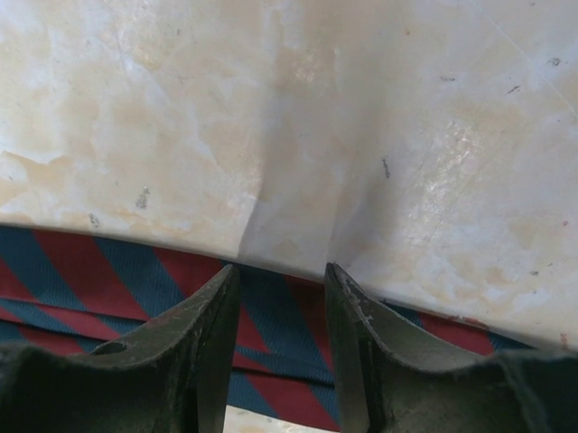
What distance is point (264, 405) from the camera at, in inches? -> Roughly 7.0 in.
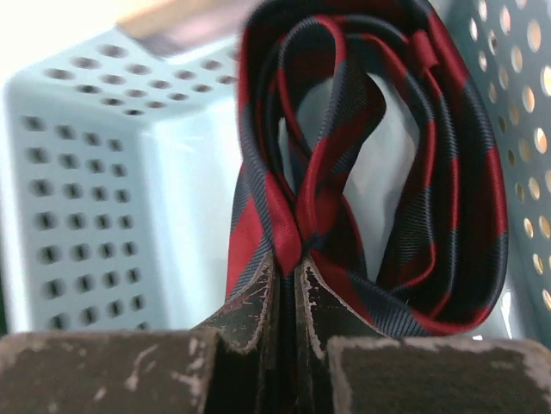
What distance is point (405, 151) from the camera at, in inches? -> Roughly 7.0 in.
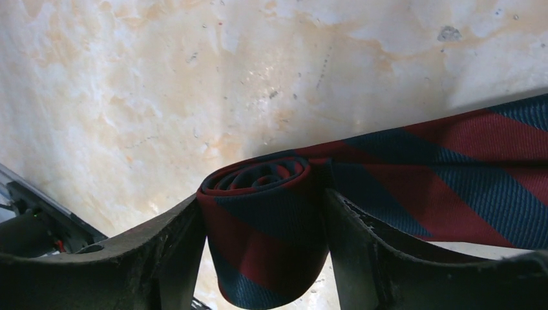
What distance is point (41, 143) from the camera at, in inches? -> Roughly 13.1 in.
